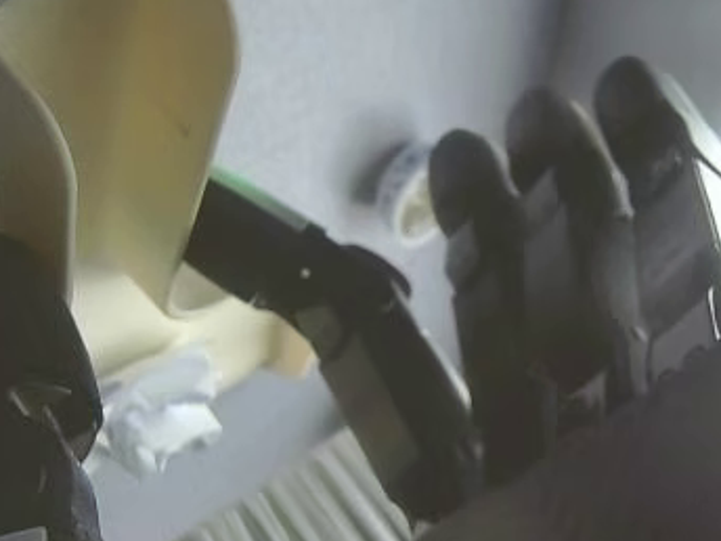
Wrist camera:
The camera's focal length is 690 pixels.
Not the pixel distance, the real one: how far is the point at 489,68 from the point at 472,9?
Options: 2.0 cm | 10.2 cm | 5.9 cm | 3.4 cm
3.4 cm
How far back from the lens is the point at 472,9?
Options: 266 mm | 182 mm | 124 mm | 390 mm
266 mm
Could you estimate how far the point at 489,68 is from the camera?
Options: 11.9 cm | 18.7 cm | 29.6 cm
29.6 cm
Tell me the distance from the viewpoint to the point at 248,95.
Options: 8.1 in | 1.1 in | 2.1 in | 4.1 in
8.1 in
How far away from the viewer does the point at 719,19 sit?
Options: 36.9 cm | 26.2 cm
26.2 cm
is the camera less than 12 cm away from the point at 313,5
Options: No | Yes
No
